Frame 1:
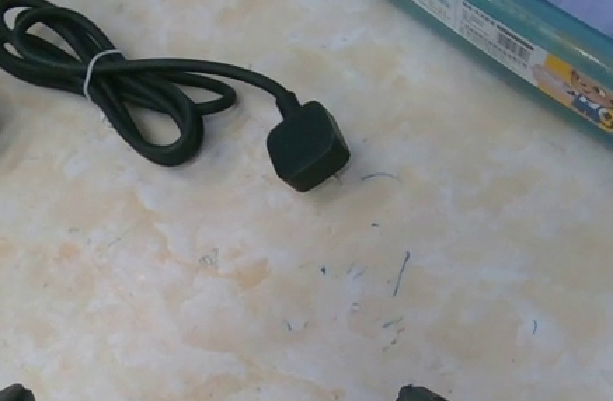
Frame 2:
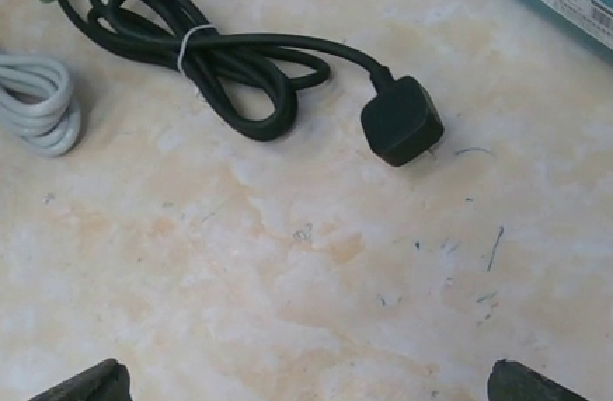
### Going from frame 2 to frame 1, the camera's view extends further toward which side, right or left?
Right.

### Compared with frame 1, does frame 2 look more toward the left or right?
Left.

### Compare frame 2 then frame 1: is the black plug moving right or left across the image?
Left.

